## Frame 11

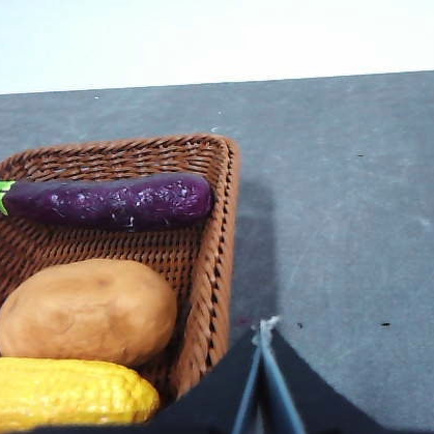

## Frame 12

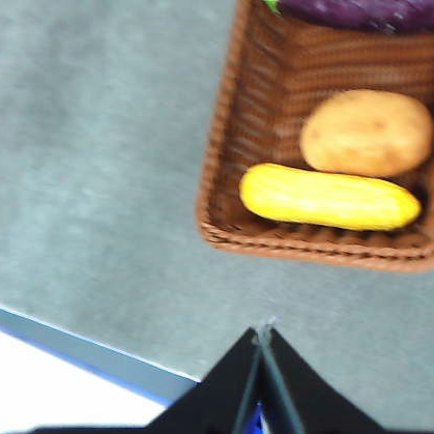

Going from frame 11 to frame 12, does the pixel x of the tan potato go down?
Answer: no
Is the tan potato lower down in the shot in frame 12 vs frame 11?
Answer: no
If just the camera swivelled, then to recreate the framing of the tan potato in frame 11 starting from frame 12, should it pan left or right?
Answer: right
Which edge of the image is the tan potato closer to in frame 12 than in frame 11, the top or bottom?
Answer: top
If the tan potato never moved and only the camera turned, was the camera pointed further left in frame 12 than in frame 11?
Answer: yes
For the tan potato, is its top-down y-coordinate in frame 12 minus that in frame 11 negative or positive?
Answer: negative
